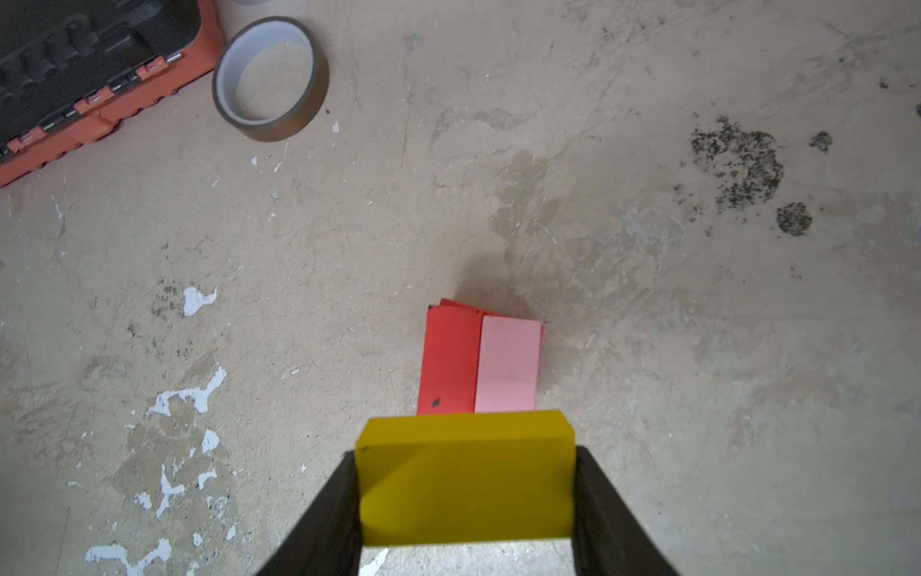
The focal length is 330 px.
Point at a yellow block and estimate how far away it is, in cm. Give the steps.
Location: (458, 476)
Edges: (358, 482), (573, 472)
Apparent size = √((573 - 358)² + (482 - 472)²) = 215 px
Actual size ≈ 5.1 cm
Depth = focal length × actual size / apparent size = 330 × 5.1 / 215 = 7.8 cm
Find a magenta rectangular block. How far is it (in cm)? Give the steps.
Location: (510, 337)
Edges: (479, 363), (537, 368)
Apparent size = √((537 - 479)² + (368 - 363)²) = 58 px
Actual size ≈ 2.9 cm
Depth = focal length × actual size / apparent size = 330 × 2.9 / 58 = 16.5 cm
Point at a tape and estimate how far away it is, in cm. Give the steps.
Location: (273, 30)
Edges: (235, 127), (308, 31)
Apparent size = √((308 - 235)² + (127 - 31)²) = 121 px
Actual size ≈ 8.9 cm
Depth = focal length × actual size / apparent size = 330 × 8.9 / 121 = 24.3 cm
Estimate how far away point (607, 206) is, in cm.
20.9
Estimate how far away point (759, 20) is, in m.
0.210
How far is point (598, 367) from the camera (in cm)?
19.6
